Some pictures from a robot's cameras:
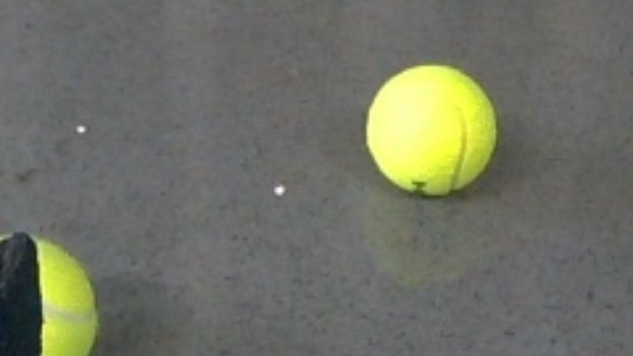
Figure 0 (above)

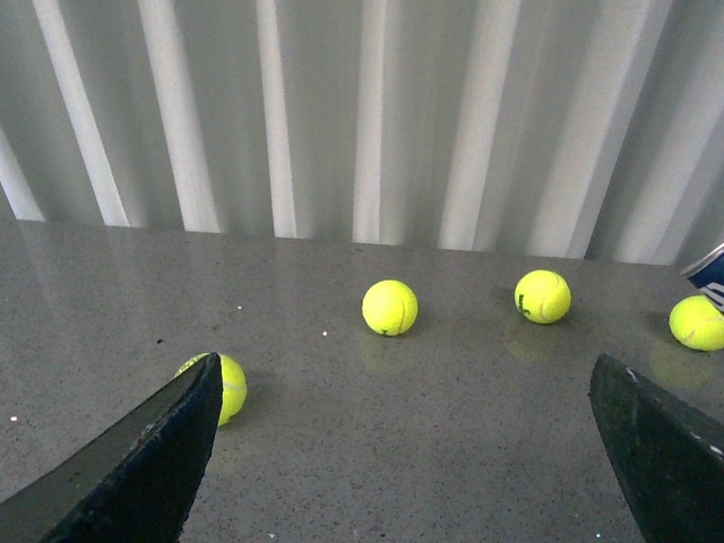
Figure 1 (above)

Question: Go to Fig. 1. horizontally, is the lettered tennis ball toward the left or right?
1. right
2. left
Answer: 1

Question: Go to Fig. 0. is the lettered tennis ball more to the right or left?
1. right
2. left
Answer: 1

